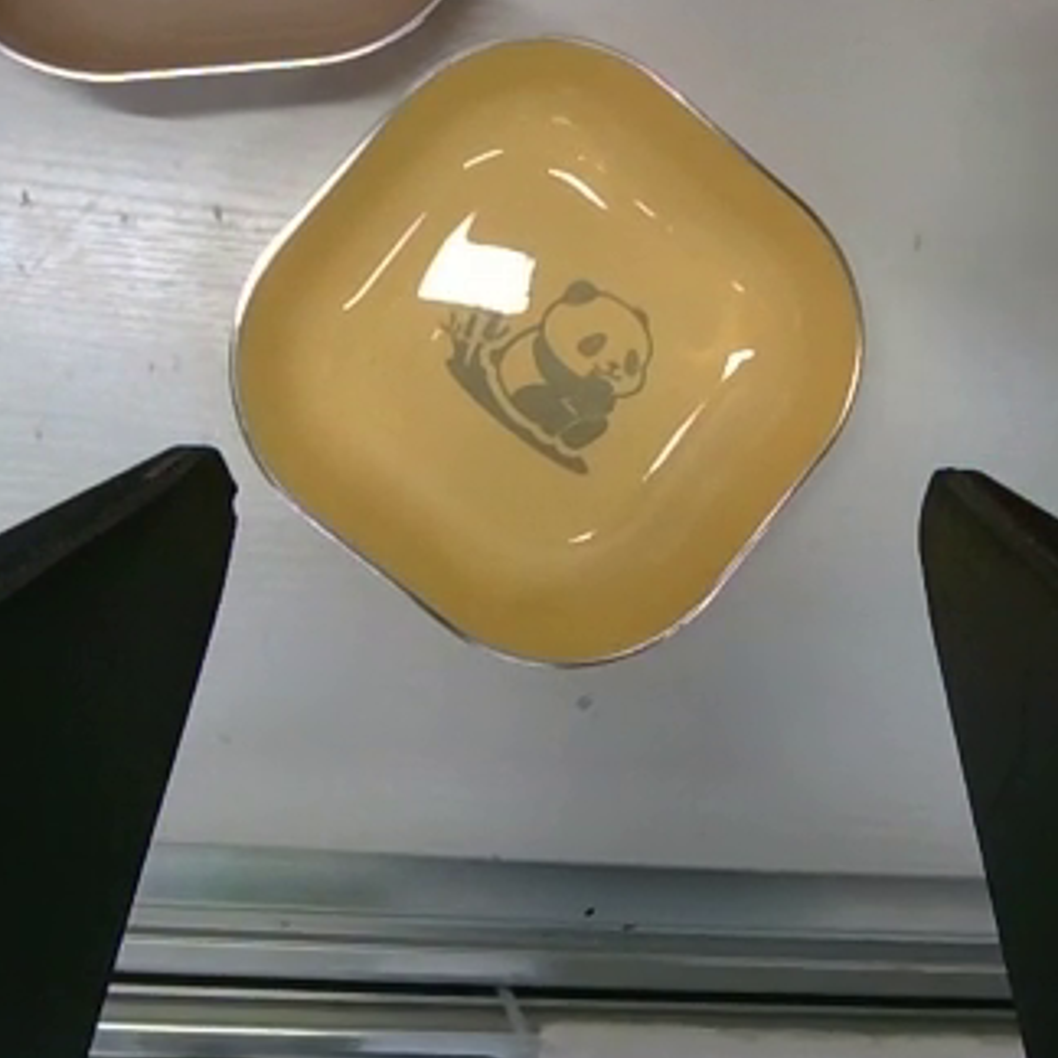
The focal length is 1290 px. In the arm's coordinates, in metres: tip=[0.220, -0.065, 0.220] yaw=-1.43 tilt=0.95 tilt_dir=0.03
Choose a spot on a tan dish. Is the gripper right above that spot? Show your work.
Tan dish: at (550, 337)
Where the gripper would land: (491, 443)
Error right in the picture ≈ 0.016 m
Error up in the picture ≈ 0.029 m
Picture right, in the arm's axes = (cos(yaw), sin(yaw)) = (cos(-1.43), sin(-1.43)) = (0.140, -0.990)
Picture up, in the arm's axes = (-sin(yaw), cos(yaw)) = (0.990, 0.140)
Move = error right · picture right + error up · picture up = 0.016 · (0.140, -0.990) + 0.029 · (0.990, 0.140) = (0.031, -0.012) m
Goal = tip + move = (0.220, -0.065) + (0.031, -0.012) = (0.251, -0.077) m
Length of the move = √(0.031² + (-0.012)²) = 0.033 m
Lined up (within 0.02 m)? 0.033 ≥ 0.02, so no
